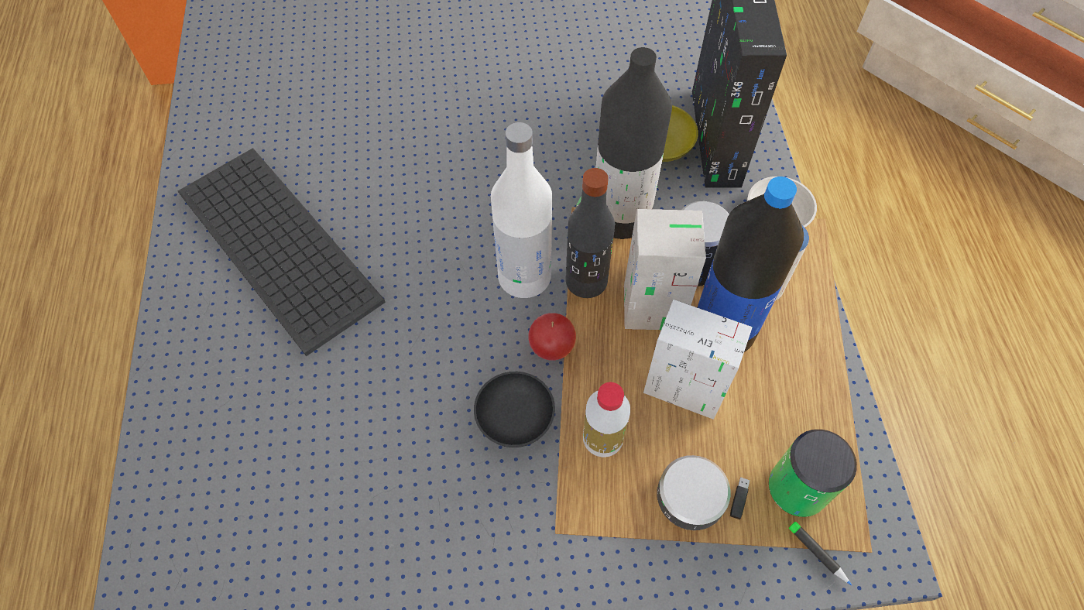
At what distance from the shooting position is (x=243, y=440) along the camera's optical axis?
103.8 centimetres

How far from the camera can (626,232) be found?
1.18 m

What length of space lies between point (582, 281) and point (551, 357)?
0.385 feet

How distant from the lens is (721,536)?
38.35 inches

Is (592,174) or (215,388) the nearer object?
(592,174)

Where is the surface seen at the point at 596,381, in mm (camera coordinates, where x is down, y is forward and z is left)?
(101, 1076, -73)

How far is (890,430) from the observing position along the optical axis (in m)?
1.96

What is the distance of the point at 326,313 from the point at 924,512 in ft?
4.82

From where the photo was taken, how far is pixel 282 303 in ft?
3.68

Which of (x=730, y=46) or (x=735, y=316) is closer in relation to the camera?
(x=735, y=316)

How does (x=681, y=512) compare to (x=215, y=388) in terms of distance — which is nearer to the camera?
(x=681, y=512)

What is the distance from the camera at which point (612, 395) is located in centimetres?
91.5

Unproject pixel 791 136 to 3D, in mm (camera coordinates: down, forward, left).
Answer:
(-503, 2416, -746)

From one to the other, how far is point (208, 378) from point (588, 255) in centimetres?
53.2

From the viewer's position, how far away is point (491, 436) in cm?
101.9

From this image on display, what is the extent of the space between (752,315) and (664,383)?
0.450ft

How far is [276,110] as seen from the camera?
1318 mm
